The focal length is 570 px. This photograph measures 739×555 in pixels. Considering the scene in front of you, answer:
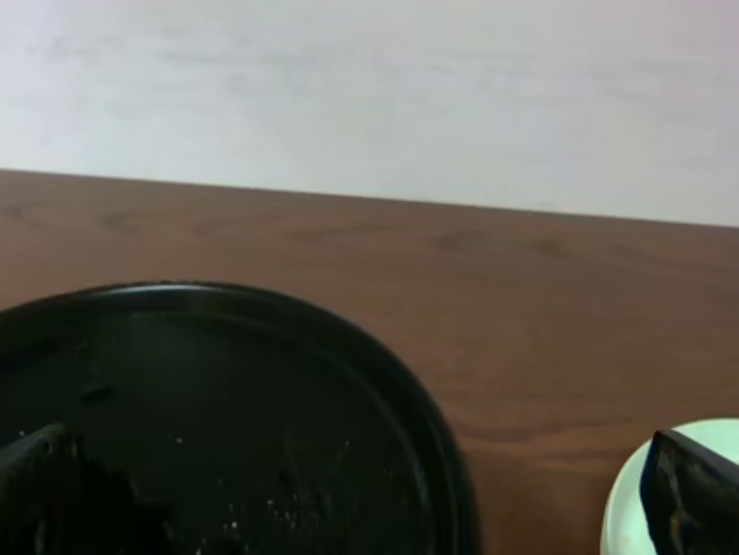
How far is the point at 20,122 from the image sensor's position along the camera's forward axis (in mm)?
622

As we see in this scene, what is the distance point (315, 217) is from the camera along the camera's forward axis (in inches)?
22.71

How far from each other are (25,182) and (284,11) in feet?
1.154

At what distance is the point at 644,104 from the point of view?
55.2 centimetres

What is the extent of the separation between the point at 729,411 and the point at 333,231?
0.349 m

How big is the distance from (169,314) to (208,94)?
0.276 metres

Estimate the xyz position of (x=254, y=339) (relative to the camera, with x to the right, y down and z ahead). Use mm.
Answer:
(-81, 43, 397)

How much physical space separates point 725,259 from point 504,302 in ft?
0.804

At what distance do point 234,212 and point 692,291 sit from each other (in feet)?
1.407

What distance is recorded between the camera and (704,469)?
0.268 feet

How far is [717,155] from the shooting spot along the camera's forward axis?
0.571 meters

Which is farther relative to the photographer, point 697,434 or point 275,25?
point 275,25

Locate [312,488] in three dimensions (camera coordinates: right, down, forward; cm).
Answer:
(-3.0, 10.8, 29.4)

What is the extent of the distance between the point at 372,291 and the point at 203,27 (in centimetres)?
31.6

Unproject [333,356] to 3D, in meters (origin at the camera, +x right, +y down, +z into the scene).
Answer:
(-0.025, 0.053, 0.384)

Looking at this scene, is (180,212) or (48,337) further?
(180,212)

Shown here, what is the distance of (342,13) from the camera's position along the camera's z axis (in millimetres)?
531

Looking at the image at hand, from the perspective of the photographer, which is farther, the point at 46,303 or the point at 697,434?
the point at 46,303

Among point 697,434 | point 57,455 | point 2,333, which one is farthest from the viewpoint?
point 2,333

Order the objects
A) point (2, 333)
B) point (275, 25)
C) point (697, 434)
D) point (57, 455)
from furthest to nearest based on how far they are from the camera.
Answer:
1. point (275, 25)
2. point (2, 333)
3. point (697, 434)
4. point (57, 455)

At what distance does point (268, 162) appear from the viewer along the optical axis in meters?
0.616

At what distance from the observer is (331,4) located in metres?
0.528

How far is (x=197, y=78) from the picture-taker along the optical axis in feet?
1.888
